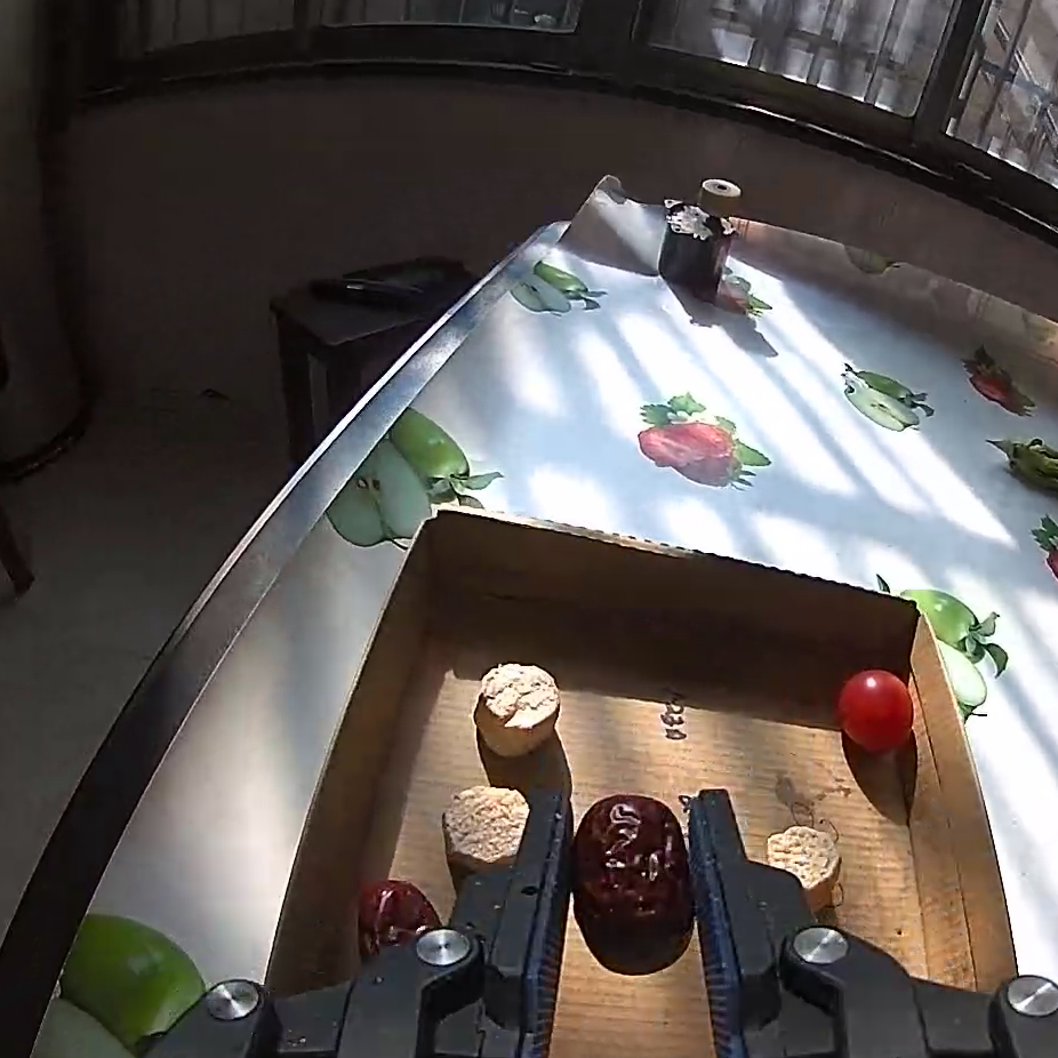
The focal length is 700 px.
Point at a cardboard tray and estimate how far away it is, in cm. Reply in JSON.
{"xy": [702, 670], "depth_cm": 27.4}
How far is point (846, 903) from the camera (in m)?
0.22
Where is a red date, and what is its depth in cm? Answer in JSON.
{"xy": [632, 882], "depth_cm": 10.2}
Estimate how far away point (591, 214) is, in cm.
53.3
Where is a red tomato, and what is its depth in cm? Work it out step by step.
Position in the image: (873, 702)
Endpoints: (875, 670), (875, 752)
Apparent size = 752 − 670 = 82 px
Physical size ≈ 3.2 cm
Distance = focal length × physical size ÷ apparent size = 700 × 3.2 ÷ 82 = 27.3 cm
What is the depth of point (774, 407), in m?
0.44
